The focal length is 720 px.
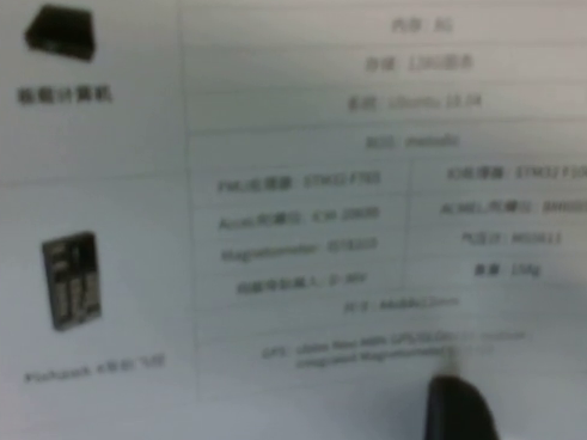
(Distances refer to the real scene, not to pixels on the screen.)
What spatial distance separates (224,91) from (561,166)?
0.169 ft

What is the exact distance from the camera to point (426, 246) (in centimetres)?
11.4

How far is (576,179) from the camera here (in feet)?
0.363

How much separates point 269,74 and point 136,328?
4.4 centimetres

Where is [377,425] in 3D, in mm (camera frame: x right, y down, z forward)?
(14, 35, 125)

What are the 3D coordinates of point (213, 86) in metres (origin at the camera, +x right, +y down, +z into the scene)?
(-0.011, -0.019, 0.103)

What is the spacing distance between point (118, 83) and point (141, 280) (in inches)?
1.17

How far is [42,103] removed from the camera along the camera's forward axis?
3.96 inches

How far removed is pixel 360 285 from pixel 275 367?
2.0 cm

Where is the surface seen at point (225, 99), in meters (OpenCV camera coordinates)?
(-0.010, -0.017, 0.103)

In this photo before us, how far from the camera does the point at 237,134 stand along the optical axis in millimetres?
105

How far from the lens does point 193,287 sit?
112mm

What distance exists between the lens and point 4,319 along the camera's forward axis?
10.9 centimetres

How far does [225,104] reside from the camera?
4.08 inches

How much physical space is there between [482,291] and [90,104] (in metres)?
0.067

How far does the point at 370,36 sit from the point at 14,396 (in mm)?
77

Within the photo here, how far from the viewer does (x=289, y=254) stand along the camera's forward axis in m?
0.112

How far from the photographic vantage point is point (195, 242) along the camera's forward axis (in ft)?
0.361
